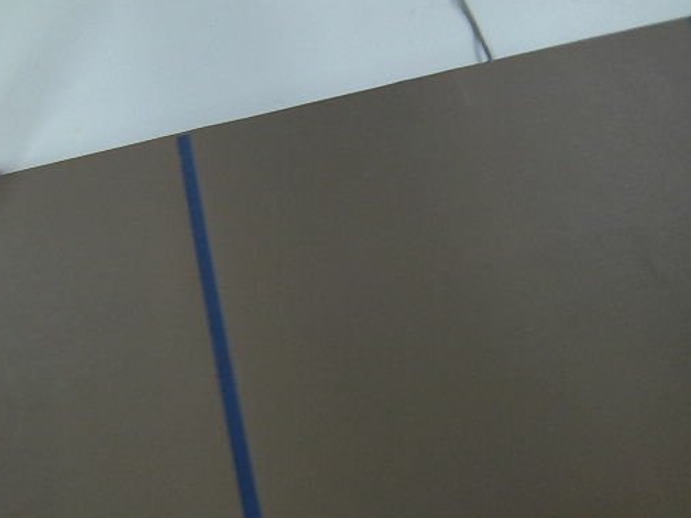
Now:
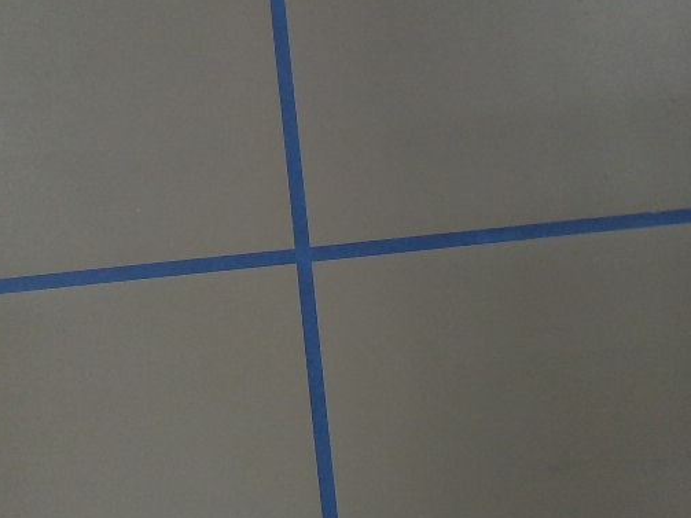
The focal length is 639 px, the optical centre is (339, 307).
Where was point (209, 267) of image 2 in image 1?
out of view
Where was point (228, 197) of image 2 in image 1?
out of view
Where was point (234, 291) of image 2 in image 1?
out of view
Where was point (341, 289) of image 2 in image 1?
out of view
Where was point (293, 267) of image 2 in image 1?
out of view
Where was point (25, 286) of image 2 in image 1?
out of view
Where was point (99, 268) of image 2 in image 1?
out of view
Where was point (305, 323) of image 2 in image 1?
out of view
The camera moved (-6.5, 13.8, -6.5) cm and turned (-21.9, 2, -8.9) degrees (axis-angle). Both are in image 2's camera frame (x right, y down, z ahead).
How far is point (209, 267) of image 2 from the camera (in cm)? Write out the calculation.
In image 1: out of view, so can't triangulate
Depth by eye ≈ 41.9 cm
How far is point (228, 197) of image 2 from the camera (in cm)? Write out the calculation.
In image 1: out of view, so can't triangulate
Depth by eye ≈ 42.2 cm
